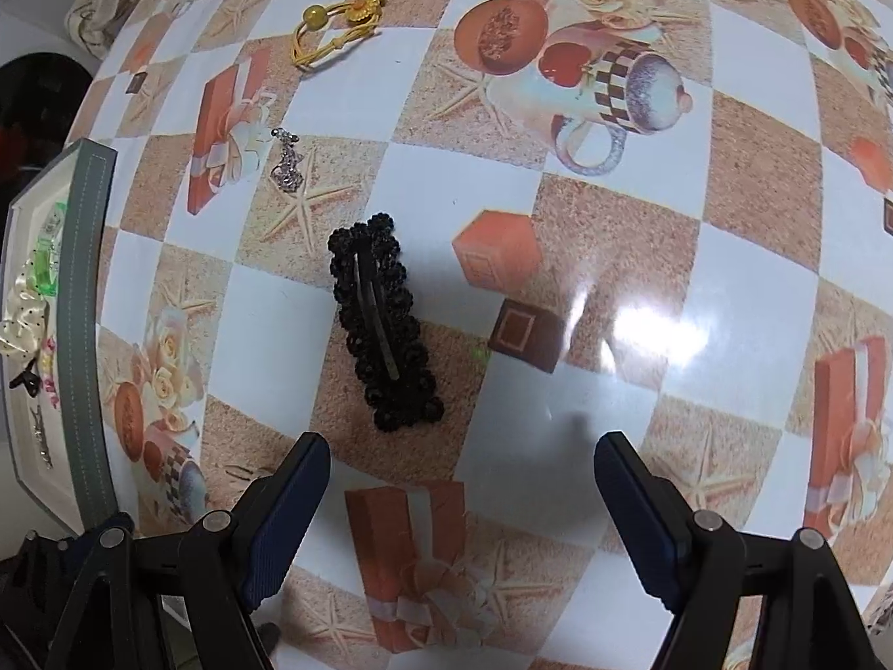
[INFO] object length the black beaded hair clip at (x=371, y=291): 7.9 centimetres.
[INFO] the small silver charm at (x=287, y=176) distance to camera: 15.9 centimetres.
